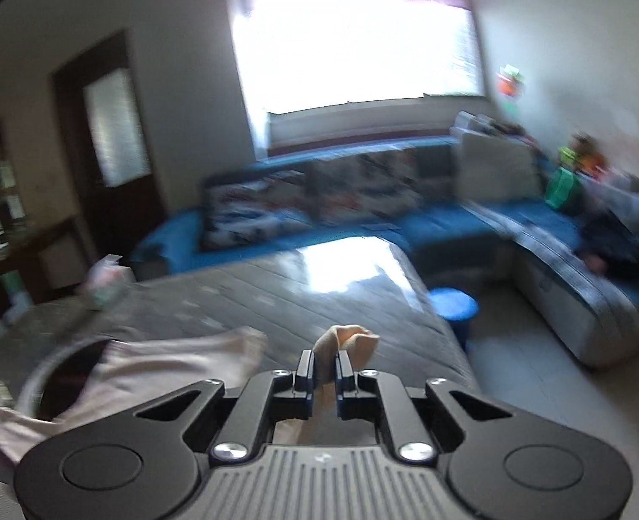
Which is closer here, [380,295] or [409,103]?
[380,295]

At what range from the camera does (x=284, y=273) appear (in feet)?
1.97

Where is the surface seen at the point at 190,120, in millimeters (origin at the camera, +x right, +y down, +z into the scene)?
(-888, -976, 1909)

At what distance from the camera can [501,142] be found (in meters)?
1.74

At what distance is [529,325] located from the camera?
46.97 inches

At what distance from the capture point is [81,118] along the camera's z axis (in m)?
1.98

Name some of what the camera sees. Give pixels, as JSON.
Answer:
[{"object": "raised sleeve cuff", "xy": [349, 339]}]

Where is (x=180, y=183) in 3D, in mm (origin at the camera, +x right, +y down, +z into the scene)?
(-1000, -560, 2074)

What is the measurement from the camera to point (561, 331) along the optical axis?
1047mm

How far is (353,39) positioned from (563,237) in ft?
7.62

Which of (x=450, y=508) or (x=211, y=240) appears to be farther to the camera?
(x=211, y=240)

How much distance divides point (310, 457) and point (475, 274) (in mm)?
1638

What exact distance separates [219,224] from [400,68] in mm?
2076

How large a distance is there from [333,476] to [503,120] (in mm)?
2975

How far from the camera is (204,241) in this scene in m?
1.78

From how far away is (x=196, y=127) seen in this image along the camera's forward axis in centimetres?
193.1

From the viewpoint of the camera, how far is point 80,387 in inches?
14.92

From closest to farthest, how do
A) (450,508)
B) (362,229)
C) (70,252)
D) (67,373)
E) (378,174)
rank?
1. (450,508)
2. (67,373)
3. (362,229)
4. (378,174)
5. (70,252)
